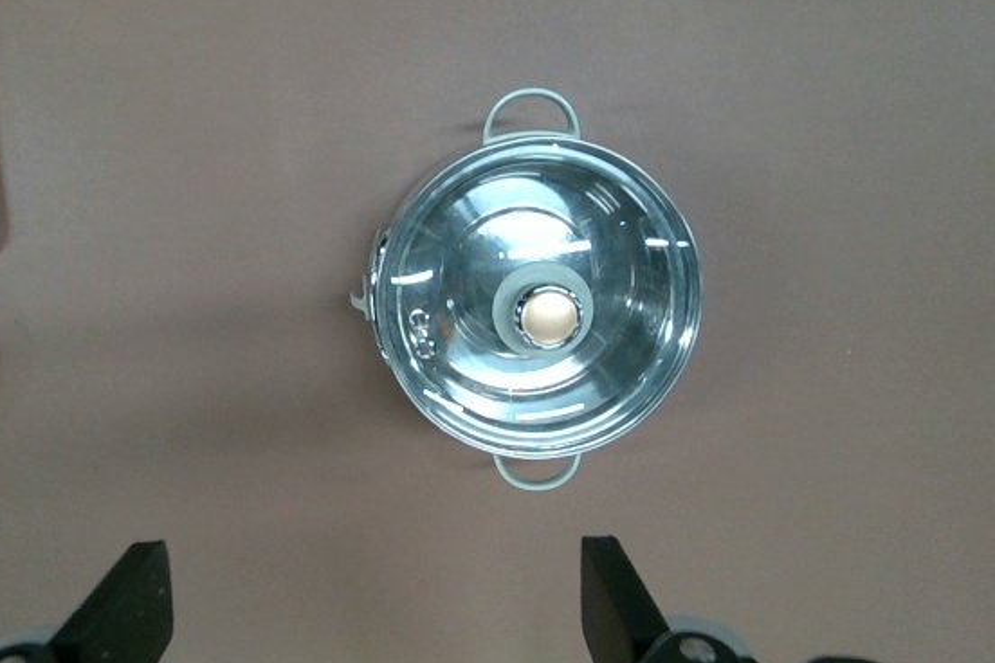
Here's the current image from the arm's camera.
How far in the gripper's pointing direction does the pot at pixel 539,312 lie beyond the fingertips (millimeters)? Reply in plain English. Projected onto the approach axis, the distance from the fingertips to the pot at pixel 539,312 comes to 313 millimetres.
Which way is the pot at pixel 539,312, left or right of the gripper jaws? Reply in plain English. To reach the pot at pixel 539,312, the hand has to go right.
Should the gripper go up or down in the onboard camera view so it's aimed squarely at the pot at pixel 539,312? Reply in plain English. In my own camera frame, to point at the pot at pixel 539,312 I have to go up.
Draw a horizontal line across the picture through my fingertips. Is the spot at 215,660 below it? Yes.
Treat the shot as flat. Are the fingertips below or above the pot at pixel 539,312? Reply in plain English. In the shot, the fingertips are below the pot at pixel 539,312.
